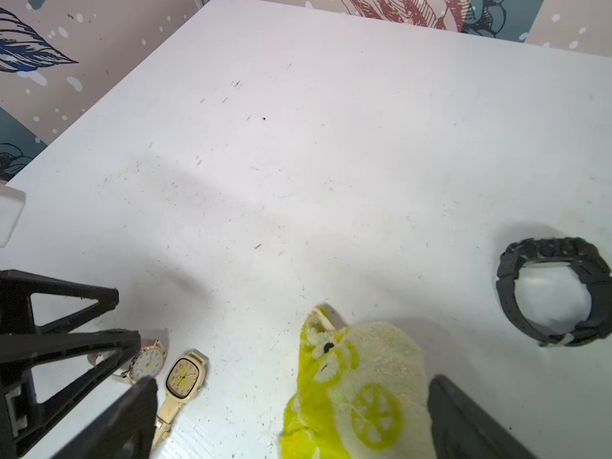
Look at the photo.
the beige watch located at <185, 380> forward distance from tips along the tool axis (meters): 0.109
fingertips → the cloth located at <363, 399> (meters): 0.102
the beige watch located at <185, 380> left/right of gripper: left
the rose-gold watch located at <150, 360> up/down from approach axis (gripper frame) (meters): 0.132 down
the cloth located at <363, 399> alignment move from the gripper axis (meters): 0.042 right / 0.077 down
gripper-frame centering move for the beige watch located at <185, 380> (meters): 0.099 left / 0.141 down
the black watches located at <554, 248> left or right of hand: right
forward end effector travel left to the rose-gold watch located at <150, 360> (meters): 0.122
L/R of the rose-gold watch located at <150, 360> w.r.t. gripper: left
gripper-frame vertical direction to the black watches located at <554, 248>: down
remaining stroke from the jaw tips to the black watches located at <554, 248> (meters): 0.126
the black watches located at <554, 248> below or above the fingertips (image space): above
